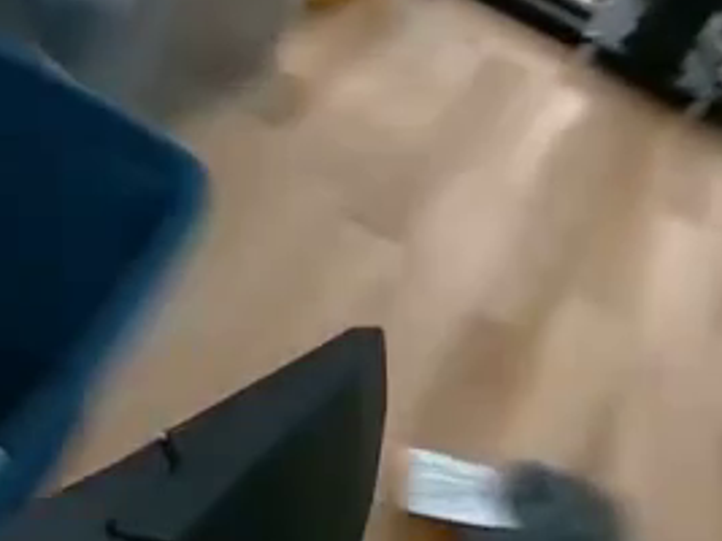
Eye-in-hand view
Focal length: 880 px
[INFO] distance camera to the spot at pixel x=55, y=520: 0.069 meters
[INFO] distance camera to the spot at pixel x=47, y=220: 0.247 meters
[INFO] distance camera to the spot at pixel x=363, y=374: 0.097 meters
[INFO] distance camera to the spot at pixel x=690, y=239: 0.555 meters
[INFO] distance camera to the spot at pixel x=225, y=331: 0.377 meters
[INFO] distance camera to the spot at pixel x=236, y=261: 0.411 meters
